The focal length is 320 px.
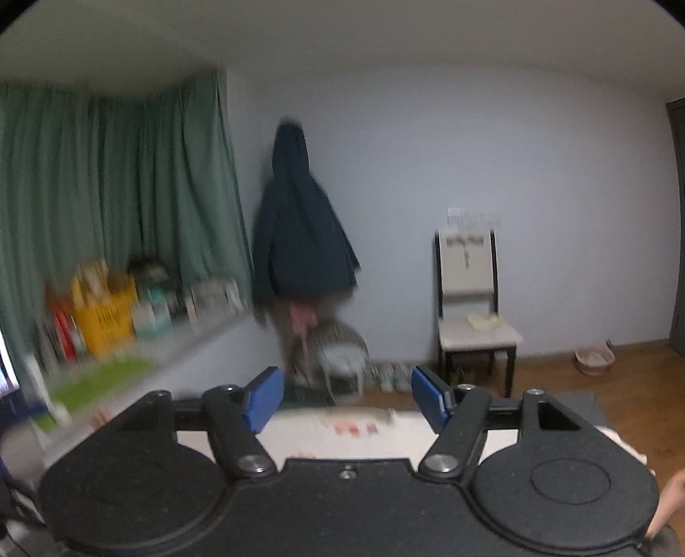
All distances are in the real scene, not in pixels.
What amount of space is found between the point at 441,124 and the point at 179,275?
1.751 meters

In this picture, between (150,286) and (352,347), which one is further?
(352,347)

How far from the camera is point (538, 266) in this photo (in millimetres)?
1708

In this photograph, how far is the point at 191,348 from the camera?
114.4 cm

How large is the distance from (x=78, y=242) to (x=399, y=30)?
189.0 cm

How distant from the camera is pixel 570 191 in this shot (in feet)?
5.082

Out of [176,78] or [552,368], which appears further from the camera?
[552,368]

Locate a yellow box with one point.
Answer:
(105, 321)

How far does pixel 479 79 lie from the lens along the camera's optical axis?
1489 millimetres

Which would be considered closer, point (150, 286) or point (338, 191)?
point (150, 286)

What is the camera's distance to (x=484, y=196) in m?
1.687

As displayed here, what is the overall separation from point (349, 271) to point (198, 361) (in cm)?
90.9

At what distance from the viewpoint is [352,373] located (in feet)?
5.502

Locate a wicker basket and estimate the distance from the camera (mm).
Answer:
(594, 361), 1608 mm

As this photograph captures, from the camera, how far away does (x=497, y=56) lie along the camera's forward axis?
1327 millimetres

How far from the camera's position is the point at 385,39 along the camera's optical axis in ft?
4.123

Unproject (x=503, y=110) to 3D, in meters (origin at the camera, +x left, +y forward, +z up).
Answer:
(-0.955, 1.516, 1.139)

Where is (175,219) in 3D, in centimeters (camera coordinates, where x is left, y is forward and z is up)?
(92.5, 150.0, 41.9)

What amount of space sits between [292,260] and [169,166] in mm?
884
